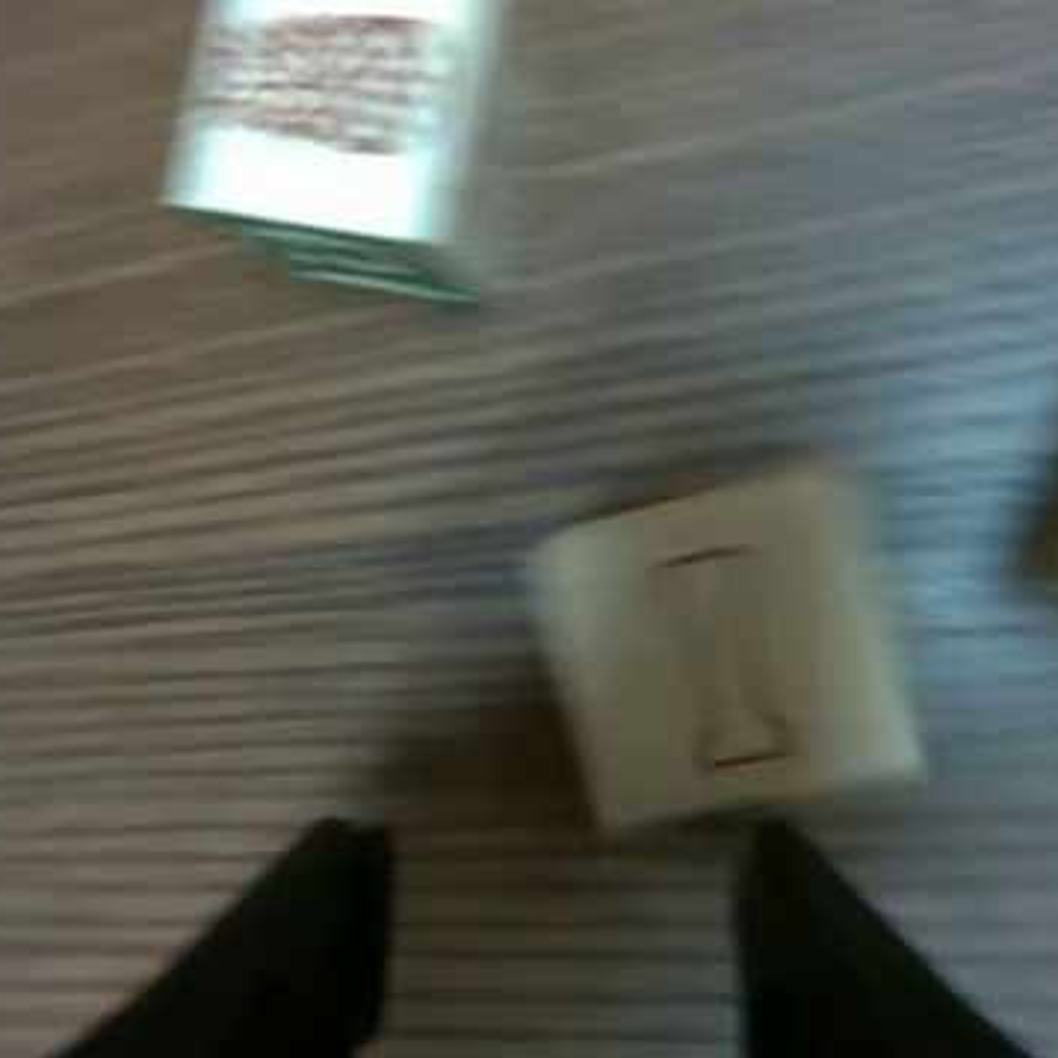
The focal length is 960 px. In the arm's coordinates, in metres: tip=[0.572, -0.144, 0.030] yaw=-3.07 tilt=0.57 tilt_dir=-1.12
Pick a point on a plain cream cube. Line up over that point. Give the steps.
Plain cream cube: pixel (713, 630)
Going straight down, the gripper lands at: (577, 810)
Gap right in the image ≈ 0.020 m
Gap up in the image ≈ 0.024 m
Image right, in the arm's axes = (cos(yaw), sin(yaw)) = (cos(-3.07), sin(-3.07)) = (-0.997, -0.072)
Image up, in the arm's axes = (-sin(yaw), cos(yaw)) = (0.072, -0.997)
Move = gap right · image right + gap up · image up = 0.020 · (-0.997, -0.072) + 0.024 · (0.072, -0.997) = (-0.018, -0.025) m
Target = tip + move = (0.572, -0.144) + (-0.018, -0.025) = (0.554, -0.169) m
Distance to move = √((-0.018)² + (-0.025)²) = 0.031 m
Lined up before moving (within 0.02 m)? 0.031 ≥ 0.02, so no
